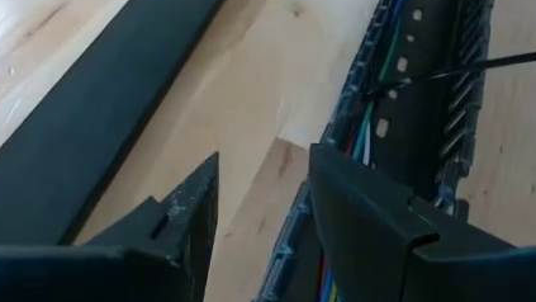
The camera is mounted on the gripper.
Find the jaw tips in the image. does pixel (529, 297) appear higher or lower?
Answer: Lower.
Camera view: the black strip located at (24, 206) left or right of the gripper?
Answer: Left.
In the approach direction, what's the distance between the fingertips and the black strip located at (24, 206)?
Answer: 4.9 cm.
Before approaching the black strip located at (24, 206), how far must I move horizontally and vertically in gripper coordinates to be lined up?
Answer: Left: 9.7 cm / down: 5.0 cm.
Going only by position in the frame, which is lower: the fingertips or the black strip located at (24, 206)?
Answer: The black strip located at (24, 206).
